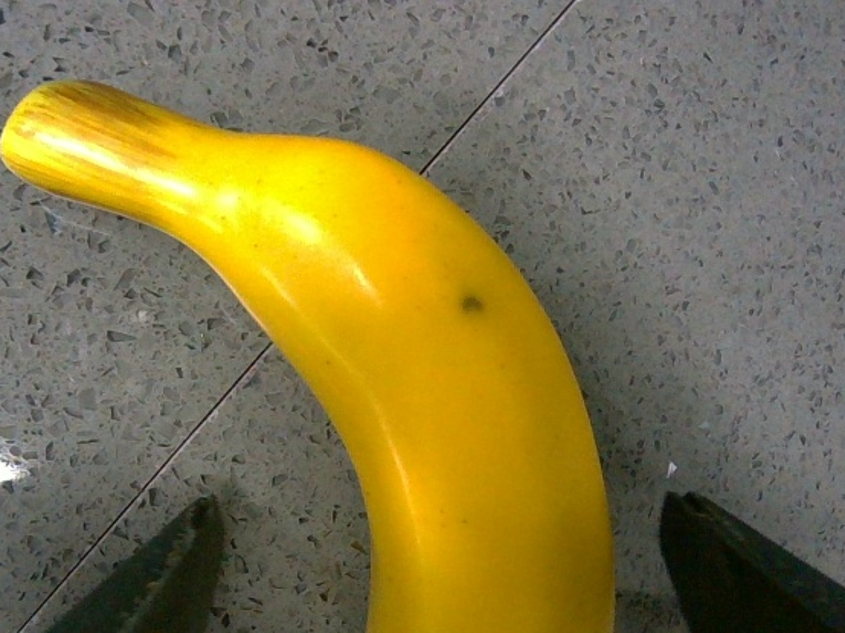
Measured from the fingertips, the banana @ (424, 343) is 1 inch away.
